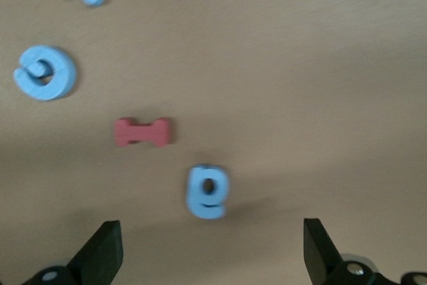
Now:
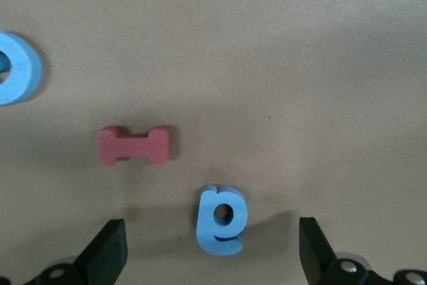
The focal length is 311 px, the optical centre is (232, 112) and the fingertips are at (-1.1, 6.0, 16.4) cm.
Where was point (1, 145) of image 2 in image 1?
[43, 130]
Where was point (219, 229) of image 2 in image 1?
[205, 198]
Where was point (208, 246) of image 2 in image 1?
[196, 211]
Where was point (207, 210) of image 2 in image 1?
[196, 182]
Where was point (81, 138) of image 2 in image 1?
[102, 125]
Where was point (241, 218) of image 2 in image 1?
[223, 190]
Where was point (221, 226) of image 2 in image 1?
[207, 196]
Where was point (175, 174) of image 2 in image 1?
[173, 154]
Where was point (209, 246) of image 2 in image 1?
[197, 211]
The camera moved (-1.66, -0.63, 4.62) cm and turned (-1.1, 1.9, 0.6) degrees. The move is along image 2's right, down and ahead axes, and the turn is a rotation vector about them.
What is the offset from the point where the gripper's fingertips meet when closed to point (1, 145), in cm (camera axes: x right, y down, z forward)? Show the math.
Match in image 1: (43, 130)
Lens distortion: small
With the camera's turn undone = (43, 130) rotated by (1.1, -1.9, -0.6) degrees = (29, 126)
Disparity in x = 29 - 1 = 28 px
Pixels from centre = 29 - 232 = -203 px
Depth = (focal length · move right - pixels from centre · move ahead) / disparity = (311 · (-1.66) - (-203) · 4.62) / 28 = (-516.26 - (-937.86)) / 28 = 421.6 / 28 = 15.1 cm
Right of the camera ≈ -11.4 cm
Down from the camera ≈ 1.6 cm
Offset = (right, down, depth) - fingertips = (-11.4, 1.6, 15.1) - (-1.1, 6.0, 16.4) = (-10.3, -4.4, -1.3) cm
Between the fingers? no
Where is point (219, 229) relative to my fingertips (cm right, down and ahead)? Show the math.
Match in image 1: (205, 198)
Lens distortion: small
With the camera's turn undone = (205, 198) rotated by (1.1, -1.9, -0.6) degrees = (196, 192)
Disparity in y = 192 - 229 = -37 px
Pixels from centre = 192 - 112 = 80 px
Depth = (focal length · move down - pixels from centre · move ahead) / disparity = (311 · (-0.63) - 80 · 4.62) / (-37) = (-195.93 - 369.6) / (-37) = -565.53 / (-37) = 15.3 cm
Right of the camera = (x - centre x) · depth / focal length = (219 - 232) · 15.3 / 311 = -0.6 cm
Down from the camera = (y - centre y) · depth / focal length = (229 - 112) · 15.3 / 311 = 5.8 cm
Offset = (right, down, depth) - fingertips = (-0.6, 5.8, 15.3) - (-1.1, 6.0, 16.4) = (0.5, -0.2, -1.1) cm
Between the fingers? yes
